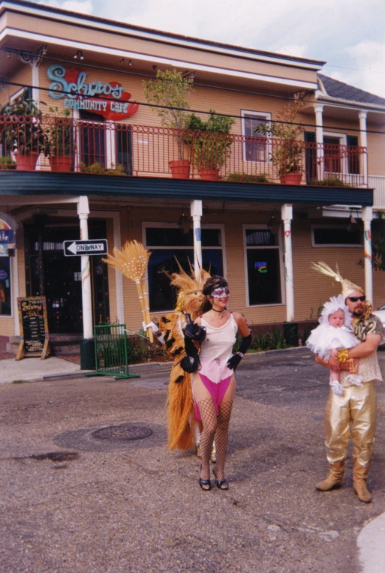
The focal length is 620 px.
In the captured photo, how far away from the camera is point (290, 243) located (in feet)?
51.7

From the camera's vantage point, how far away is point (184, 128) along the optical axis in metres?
15.5

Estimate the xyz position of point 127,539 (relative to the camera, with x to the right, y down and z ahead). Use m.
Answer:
(-0.45, 1.74, 4.25)

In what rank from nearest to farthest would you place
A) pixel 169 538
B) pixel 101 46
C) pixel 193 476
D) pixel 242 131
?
1. pixel 169 538
2. pixel 193 476
3. pixel 101 46
4. pixel 242 131

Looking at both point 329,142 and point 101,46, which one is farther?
point 329,142

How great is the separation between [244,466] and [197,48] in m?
12.5

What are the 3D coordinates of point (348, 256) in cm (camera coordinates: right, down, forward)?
(500, -97, 1989)

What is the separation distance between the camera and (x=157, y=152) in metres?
15.1

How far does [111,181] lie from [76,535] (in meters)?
9.83

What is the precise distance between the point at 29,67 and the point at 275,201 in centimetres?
674

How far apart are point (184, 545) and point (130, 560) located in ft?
1.33

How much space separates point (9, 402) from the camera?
930 cm

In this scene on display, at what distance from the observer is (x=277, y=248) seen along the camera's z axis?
1827 cm

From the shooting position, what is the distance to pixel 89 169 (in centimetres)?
1332

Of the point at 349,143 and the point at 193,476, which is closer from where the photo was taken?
the point at 193,476

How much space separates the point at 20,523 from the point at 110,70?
41.0ft

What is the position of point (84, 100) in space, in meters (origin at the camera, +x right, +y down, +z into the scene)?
(-2.58, -4.43, 14.81)

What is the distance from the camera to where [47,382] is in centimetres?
1165

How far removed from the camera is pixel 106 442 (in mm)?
6757

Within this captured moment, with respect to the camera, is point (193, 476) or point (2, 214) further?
point (2, 214)

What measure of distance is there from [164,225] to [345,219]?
6337 millimetres

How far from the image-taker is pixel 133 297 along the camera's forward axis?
51.7 feet

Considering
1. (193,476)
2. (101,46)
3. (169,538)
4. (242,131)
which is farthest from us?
(242,131)
